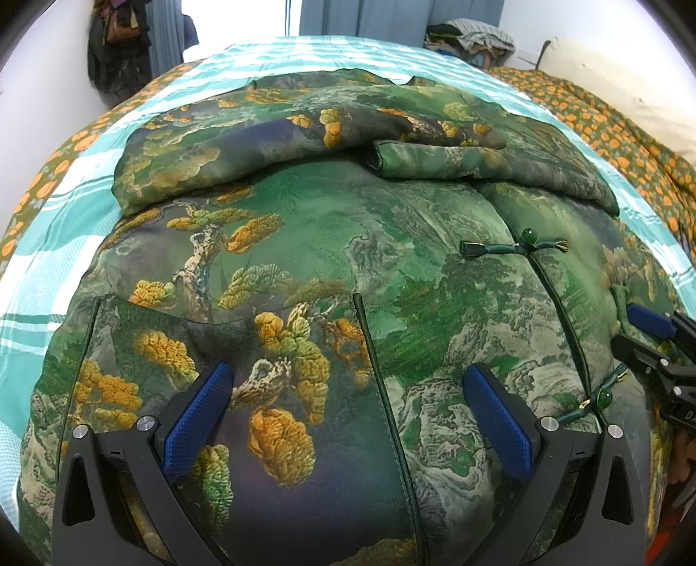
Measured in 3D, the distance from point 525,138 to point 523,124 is 6.4 cm.
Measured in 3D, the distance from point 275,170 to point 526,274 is 15.5 cm.
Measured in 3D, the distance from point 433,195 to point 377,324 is 9.0 cm.
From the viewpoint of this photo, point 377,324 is 9.9 cm away.
